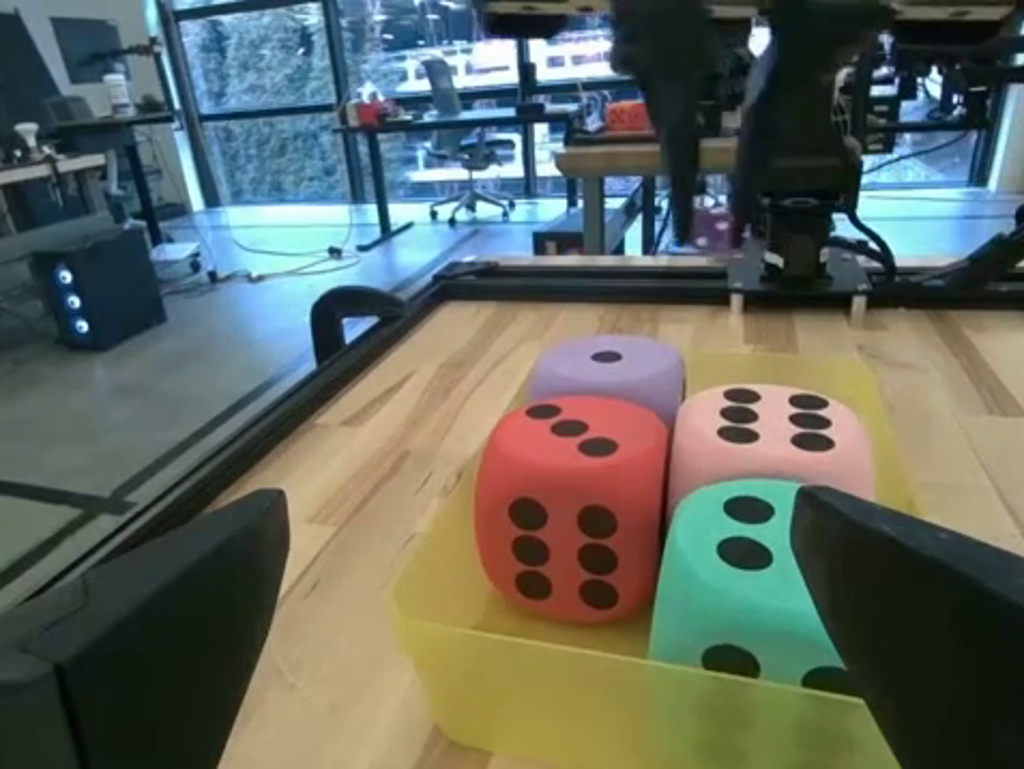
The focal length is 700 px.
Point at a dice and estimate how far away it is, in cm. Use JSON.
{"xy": [576, 454], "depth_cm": 29.0}
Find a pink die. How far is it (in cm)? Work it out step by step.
Location: (756, 430)
Opposite edges: (673, 449), (868, 437)
Span in the image = √((868 − 673)² + (449 − 437)²) = 195 px
Physical span ≈ 8.0 cm
Distance from the camera = focal length × physical span / span in the image = 700 × 8.0 / 195 = 28.7 cm
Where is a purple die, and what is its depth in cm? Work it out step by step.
Location: (608, 366)
Opposite edges: (540, 360), (684, 387)
Span in the image = √((684 − 540)² + (387 − 360)²) = 147 px
Physical span ≈ 7.8 cm
Distance from the camera = focal length × physical span / span in the image = 700 × 7.8 / 147 = 37.1 cm
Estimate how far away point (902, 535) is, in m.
0.086
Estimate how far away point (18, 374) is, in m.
3.160
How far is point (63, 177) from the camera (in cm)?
349.8
